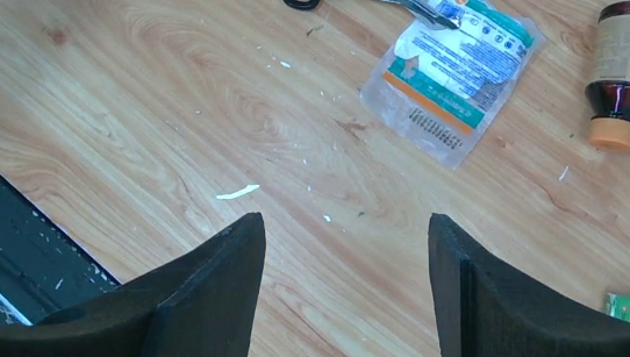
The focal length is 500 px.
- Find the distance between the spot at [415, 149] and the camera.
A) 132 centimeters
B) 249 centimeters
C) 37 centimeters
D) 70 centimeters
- C
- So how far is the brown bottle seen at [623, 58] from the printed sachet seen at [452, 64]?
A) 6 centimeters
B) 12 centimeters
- B
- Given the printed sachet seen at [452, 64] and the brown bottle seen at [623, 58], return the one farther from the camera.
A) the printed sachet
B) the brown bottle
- A
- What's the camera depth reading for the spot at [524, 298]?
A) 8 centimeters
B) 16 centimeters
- A
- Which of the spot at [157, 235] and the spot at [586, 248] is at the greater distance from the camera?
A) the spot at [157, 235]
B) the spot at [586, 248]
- A
